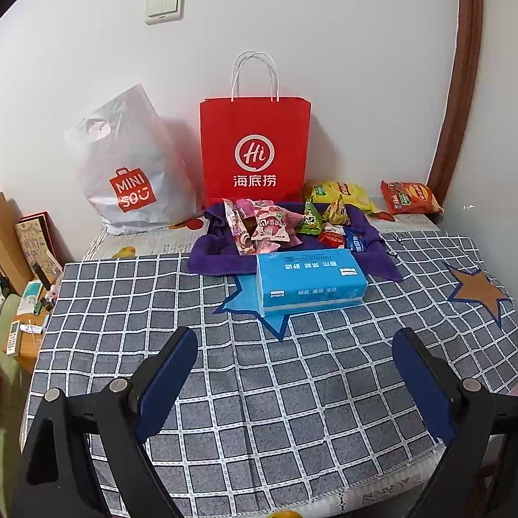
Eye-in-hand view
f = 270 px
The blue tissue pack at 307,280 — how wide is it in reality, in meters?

Roughly 0.093 meters.

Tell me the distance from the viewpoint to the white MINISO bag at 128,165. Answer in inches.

About 16.8 inches from the camera.

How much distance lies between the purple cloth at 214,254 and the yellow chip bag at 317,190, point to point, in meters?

roughly 0.314 meters

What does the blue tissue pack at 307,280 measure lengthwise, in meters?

Approximately 0.158 meters.

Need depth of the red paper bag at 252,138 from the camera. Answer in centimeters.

The red paper bag at 252,138 sits about 50.7 centimeters away.

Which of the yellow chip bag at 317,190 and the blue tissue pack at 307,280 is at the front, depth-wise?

I'd say the blue tissue pack.

